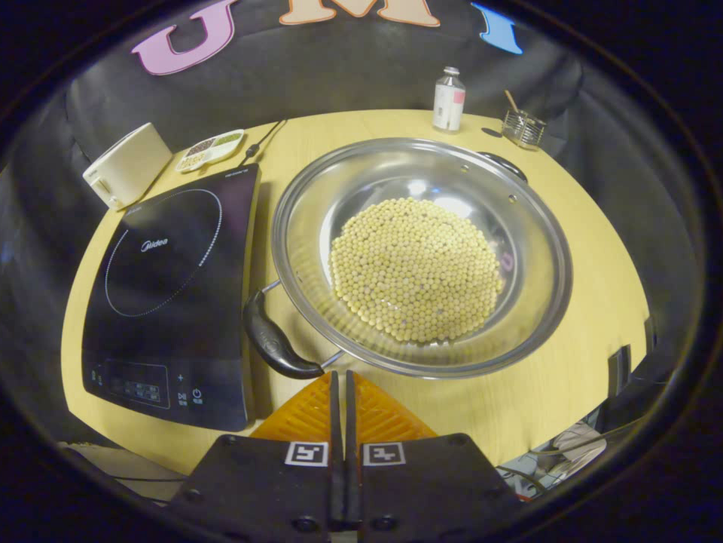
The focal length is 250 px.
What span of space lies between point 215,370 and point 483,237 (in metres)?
0.313

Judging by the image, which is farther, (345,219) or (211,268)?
(345,219)

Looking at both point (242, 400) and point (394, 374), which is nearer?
point (242, 400)

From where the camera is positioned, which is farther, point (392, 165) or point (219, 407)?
point (392, 165)

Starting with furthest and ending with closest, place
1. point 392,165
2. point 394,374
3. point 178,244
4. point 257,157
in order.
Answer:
point 257,157 > point 392,165 > point 178,244 > point 394,374

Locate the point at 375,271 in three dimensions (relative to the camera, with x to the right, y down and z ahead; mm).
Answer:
(15, 0, 249)

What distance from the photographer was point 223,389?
14.5 centimetres

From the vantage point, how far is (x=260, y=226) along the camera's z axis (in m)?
0.290

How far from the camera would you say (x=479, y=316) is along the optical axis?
21.7 cm

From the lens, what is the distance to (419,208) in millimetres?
286

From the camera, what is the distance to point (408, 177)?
279 mm

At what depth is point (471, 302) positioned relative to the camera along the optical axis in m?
0.225

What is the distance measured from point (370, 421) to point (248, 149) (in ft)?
1.509

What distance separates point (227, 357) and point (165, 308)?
0.312 feet

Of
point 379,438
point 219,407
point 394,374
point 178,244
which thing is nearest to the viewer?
point 379,438

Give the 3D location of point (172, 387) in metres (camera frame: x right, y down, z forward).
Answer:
(-0.162, 0.114, 0.137)

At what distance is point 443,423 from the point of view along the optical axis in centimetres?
16.7

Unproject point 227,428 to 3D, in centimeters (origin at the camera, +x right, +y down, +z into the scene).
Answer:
(-10.0, 13.7, 12.6)

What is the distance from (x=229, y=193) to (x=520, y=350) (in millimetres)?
352

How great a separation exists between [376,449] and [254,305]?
5.54 inches

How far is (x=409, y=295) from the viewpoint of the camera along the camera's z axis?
23.4cm

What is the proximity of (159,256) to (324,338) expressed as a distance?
221 mm

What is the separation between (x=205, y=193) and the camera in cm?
25.8
